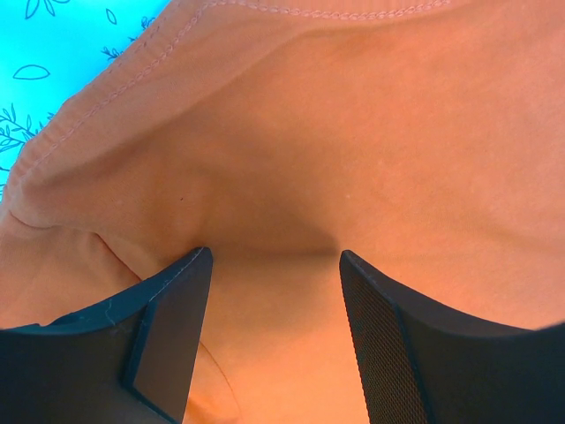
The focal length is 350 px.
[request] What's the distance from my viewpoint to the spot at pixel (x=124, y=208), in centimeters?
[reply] 13.4
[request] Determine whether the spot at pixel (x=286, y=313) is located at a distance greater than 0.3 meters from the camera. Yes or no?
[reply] No
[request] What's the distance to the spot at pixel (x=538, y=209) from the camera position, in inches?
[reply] 6.5
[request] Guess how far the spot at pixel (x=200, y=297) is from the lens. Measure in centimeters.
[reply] 13.4
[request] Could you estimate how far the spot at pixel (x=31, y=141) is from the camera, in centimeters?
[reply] 12.2
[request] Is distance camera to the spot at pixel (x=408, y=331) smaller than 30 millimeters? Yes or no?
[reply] No
